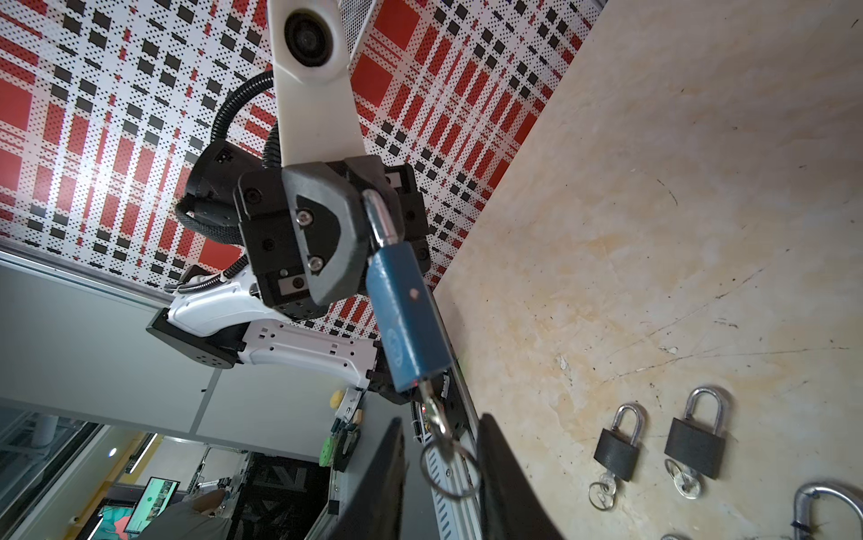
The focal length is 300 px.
alignment offset from the gripper axis to the blue padlock at (393,272)	Left by 1.0 cm and up by 5.1 cm
the blue padlock at (393,272) depth along approach from fingertips	0.6 cm
